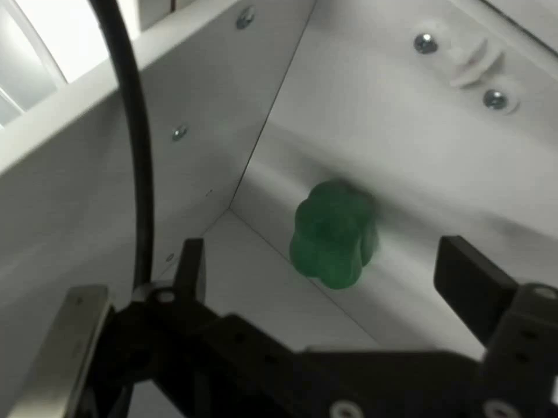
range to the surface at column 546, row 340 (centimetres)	9.4
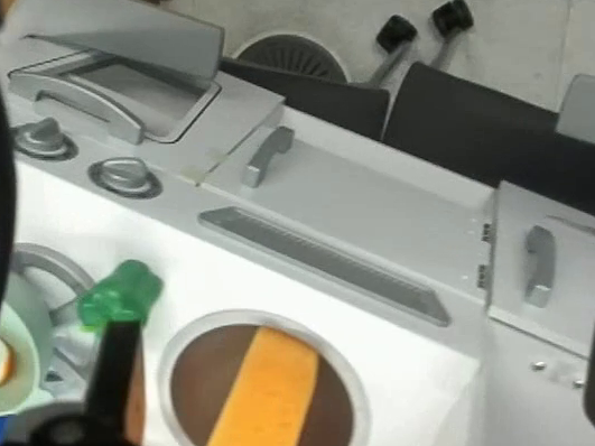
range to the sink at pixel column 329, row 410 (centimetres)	59.9
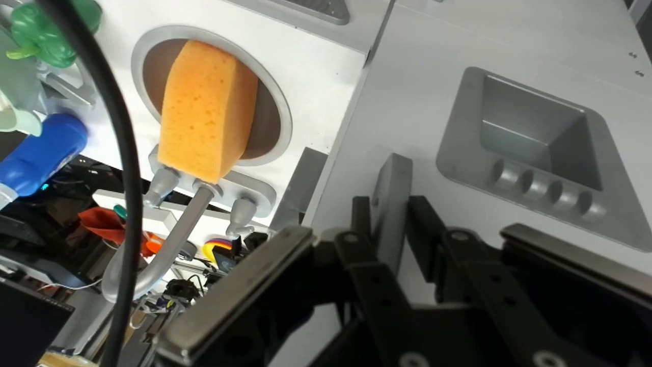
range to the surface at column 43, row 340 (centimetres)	176.6
